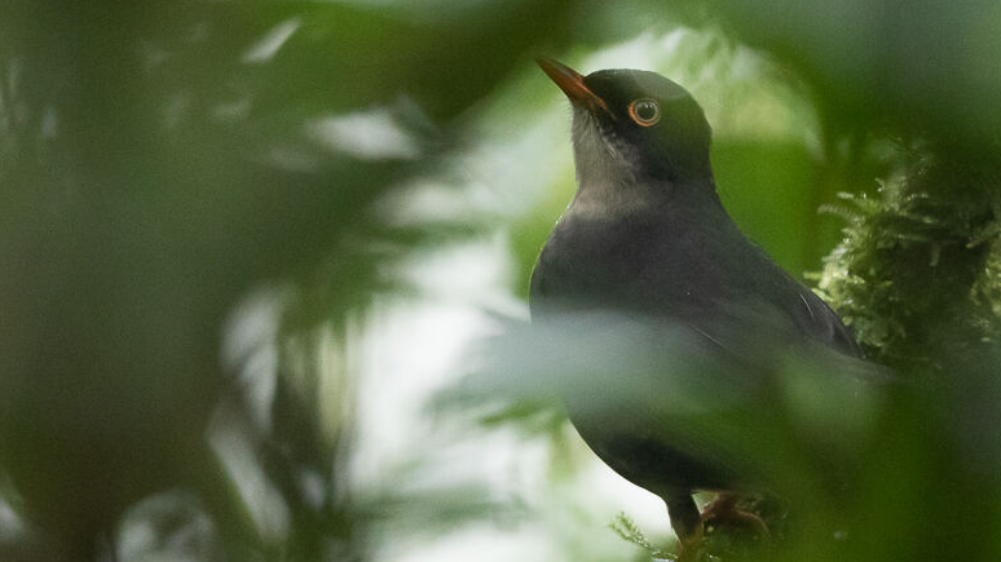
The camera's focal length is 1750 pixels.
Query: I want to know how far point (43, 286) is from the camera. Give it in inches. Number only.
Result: 7.6
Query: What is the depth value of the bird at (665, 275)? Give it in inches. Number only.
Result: 14.7
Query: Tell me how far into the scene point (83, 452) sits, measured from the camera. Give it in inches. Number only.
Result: 7.5
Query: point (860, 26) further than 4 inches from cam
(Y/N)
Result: Y
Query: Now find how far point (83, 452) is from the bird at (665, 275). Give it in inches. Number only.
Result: 7.9
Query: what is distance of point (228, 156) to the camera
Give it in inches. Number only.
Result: 7.4
